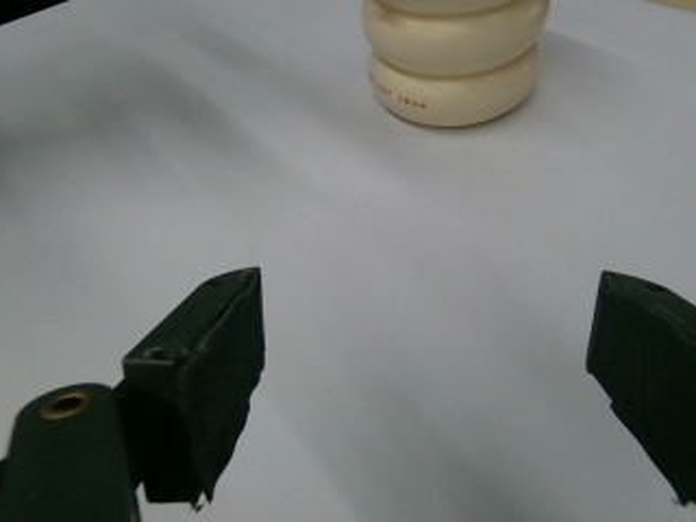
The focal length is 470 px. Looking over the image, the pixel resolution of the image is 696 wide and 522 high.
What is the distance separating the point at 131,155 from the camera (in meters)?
0.312

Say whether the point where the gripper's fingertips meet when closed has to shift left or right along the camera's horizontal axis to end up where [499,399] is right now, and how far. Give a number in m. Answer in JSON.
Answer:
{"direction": "right", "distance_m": 0.040}

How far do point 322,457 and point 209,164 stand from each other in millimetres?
192

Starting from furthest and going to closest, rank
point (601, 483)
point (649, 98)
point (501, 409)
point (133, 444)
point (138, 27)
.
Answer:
point (138, 27), point (649, 98), point (501, 409), point (601, 483), point (133, 444)

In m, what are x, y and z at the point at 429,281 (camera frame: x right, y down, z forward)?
(0.037, 0.009, 0.212)

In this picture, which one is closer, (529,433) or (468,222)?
(529,433)

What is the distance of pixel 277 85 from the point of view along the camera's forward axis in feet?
1.098

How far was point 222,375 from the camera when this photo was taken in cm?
7.9

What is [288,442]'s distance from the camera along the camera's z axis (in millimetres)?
179

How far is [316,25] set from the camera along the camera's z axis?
384 millimetres

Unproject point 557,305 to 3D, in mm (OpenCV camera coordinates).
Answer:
(88, 19, 192)

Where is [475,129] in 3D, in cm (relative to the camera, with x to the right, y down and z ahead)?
(7.4, -7.7, 27.1)

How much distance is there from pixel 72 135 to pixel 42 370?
0.618 feet

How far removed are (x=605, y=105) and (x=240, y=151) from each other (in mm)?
220

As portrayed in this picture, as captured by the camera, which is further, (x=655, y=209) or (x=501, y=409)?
(x=655, y=209)

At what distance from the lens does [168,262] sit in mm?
249

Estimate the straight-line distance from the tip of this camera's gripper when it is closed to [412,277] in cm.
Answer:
10.5

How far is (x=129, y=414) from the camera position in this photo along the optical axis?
0.229ft

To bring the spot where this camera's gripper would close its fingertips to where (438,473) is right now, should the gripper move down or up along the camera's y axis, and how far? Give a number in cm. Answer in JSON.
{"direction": "down", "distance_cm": 6.7}

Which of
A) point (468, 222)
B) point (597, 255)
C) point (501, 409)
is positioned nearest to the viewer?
point (501, 409)

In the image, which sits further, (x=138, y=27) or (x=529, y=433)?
(x=138, y=27)

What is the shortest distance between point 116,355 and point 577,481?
0.637 feet

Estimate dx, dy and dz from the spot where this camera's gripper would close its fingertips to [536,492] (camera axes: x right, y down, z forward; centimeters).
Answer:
(4.6, 7.1, 4.1)

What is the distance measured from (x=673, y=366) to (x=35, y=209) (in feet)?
1.081

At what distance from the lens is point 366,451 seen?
0.563 ft

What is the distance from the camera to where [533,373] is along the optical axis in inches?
6.98

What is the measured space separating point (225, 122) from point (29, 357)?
0.176m
